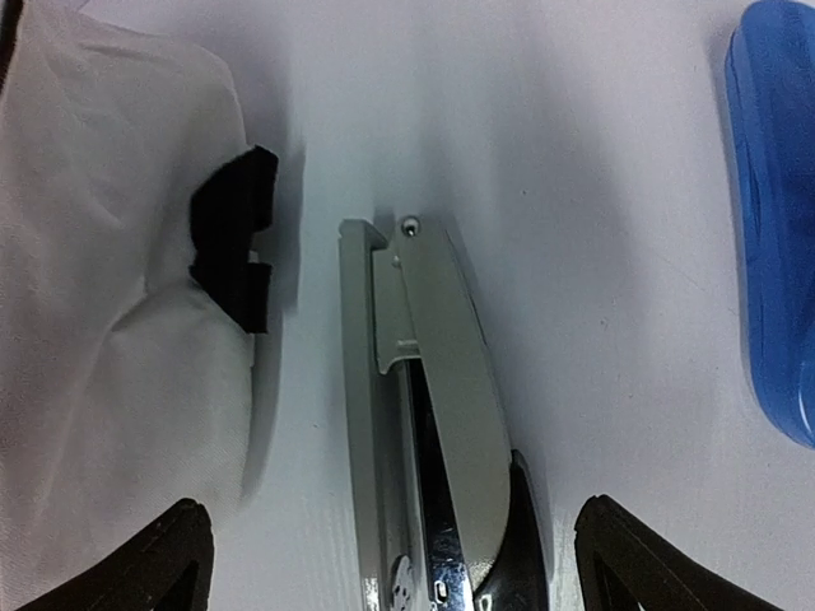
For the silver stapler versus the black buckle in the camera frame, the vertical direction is down.
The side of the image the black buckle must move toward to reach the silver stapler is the right.
